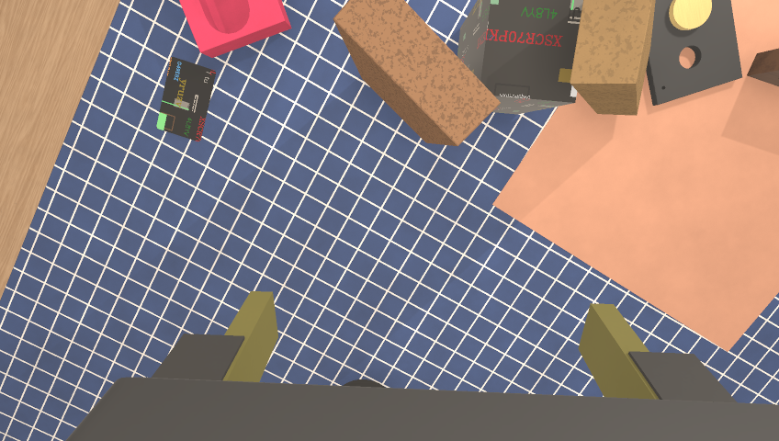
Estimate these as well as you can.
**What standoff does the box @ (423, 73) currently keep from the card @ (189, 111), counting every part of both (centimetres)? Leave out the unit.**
17.1

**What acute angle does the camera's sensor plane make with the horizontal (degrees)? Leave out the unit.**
11

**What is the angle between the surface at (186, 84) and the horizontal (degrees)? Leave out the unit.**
0

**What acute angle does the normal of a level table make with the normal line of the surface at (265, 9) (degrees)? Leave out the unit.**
0

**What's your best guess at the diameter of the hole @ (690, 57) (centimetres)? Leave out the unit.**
2.5

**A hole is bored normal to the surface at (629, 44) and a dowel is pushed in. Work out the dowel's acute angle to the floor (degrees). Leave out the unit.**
59

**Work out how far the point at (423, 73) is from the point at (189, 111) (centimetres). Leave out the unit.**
35.5

